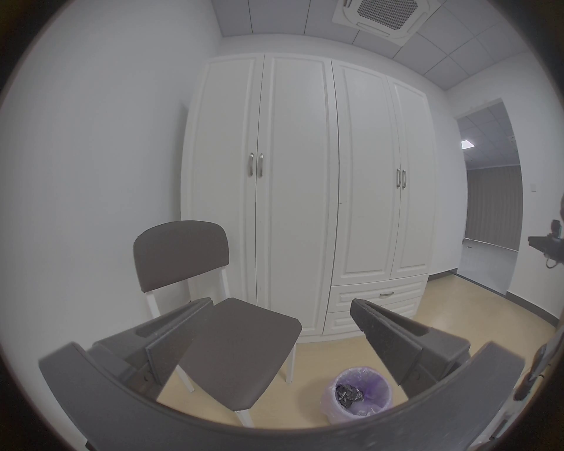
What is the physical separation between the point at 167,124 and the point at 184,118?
0.210 meters

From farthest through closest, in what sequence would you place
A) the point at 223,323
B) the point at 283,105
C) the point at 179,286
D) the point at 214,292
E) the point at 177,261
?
the point at 179,286, the point at 214,292, the point at 283,105, the point at 223,323, the point at 177,261

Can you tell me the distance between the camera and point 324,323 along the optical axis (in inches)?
31.89

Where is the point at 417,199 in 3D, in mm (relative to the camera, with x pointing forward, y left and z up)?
(729, -835, 161)

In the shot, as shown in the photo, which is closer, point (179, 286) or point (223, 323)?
point (223, 323)

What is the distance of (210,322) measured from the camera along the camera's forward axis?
47.1cm

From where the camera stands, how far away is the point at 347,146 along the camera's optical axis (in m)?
0.681

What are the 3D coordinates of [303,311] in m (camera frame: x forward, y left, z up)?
(0.793, -0.123, -0.490)

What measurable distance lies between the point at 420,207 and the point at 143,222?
1.610 m

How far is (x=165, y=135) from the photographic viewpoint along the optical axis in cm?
72.4

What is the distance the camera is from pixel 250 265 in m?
0.745

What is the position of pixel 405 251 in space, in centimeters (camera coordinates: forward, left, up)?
(77.0, -76.3, -15.9)

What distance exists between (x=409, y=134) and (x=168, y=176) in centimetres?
155.1

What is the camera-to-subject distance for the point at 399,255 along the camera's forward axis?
0.771 meters

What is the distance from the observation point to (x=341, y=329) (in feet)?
2.697

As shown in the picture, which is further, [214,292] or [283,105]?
[214,292]

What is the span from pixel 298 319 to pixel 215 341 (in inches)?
21.33

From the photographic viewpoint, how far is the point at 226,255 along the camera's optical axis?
0.650 meters

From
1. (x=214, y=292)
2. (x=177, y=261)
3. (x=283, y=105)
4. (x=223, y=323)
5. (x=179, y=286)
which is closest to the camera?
(x=177, y=261)

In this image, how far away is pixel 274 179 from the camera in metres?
0.693

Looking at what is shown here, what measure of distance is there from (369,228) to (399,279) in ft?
1.447

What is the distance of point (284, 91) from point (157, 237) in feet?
2.866

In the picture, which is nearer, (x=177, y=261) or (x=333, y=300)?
(x=177, y=261)
